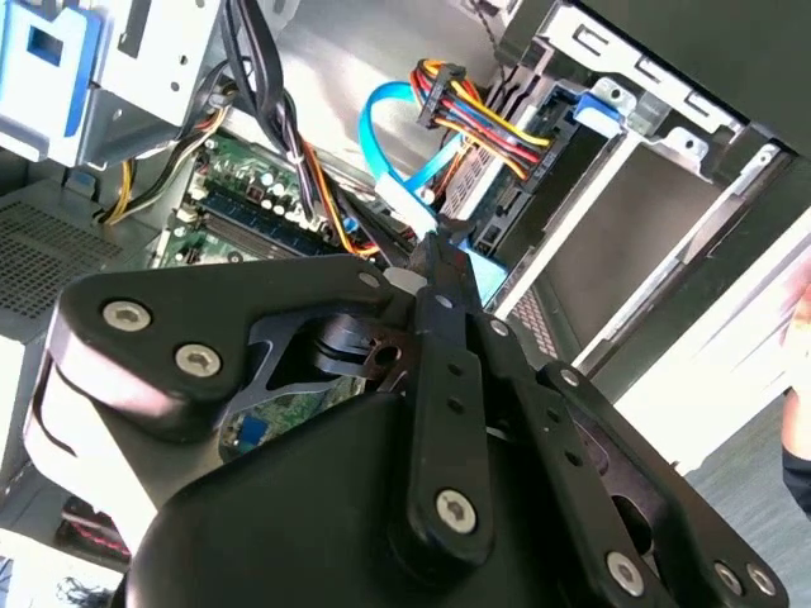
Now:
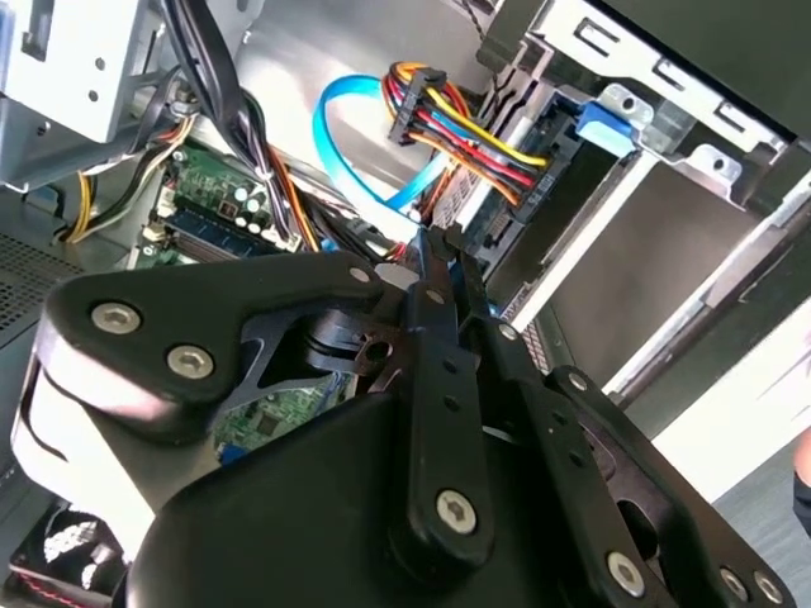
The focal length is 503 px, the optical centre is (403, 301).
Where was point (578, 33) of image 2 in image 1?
[576, 37]
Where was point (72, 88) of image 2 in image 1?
[157, 79]
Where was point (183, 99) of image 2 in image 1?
[219, 92]
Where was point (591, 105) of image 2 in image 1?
[585, 95]
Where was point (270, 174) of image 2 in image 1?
[301, 158]
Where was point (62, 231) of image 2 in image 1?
[100, 213]
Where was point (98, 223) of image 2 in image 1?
[133, 207]
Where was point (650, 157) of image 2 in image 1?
[634, 138]
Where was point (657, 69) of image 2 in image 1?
[638, 65]
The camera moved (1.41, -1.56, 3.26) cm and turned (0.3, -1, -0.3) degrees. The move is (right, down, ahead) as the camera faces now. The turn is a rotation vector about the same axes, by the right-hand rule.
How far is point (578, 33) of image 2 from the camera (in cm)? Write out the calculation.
Same point in image 1: (576, 37)
Lens distortion: small
Corrected for the turn = (576, 37) rotated by (-0.3, 1, 0.3) degrees = (587, 40)
Parallax in x = 587 − 578 = 9 px, too small to triangulate
Depth ≈ 13.0 cm
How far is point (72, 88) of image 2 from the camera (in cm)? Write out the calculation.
Same point in image 1: (157, 79)
Lens distortion: small
Corrected for the turn = (157, 79) rotated by (-0.3, 1, 0.3) degrees = (169, 83)
Parallax in x = 169 − 72 = 97 px
Pixels from centre = 169 − 403 = -234 px
Depth = (focal length × move right − pixels from centre × move ahead) / parallax = (503 × 1.41 − (-234) × 3.26) / 97 = (709.23 − (-762.84)) / 97 = 1472.07 / 97 = 15.2 cm
